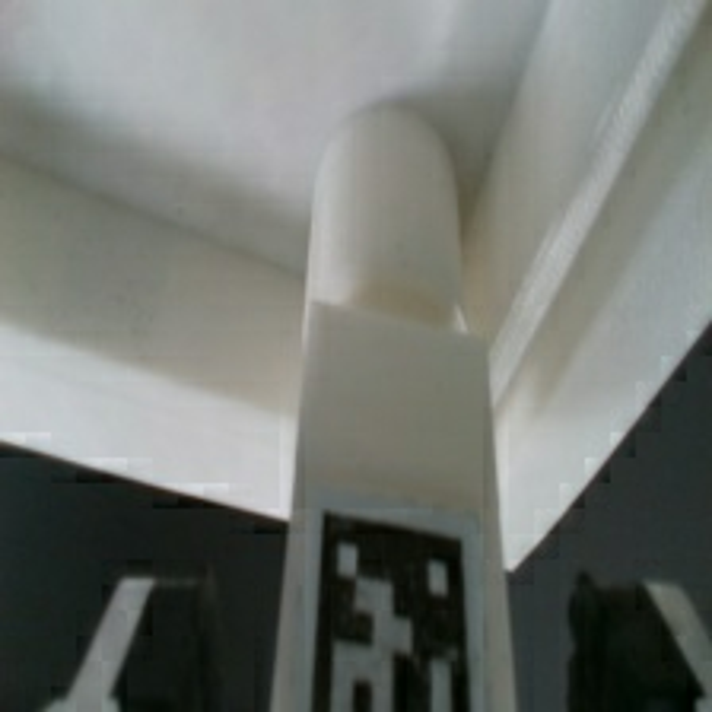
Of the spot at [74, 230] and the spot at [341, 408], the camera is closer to the spot at [341, 408].
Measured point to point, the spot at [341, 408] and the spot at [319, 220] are 31 millimeters apart.
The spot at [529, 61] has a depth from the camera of 98 millimeters.
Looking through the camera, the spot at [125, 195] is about 114 millimeters away.
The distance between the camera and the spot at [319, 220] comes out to 99 millimeters.
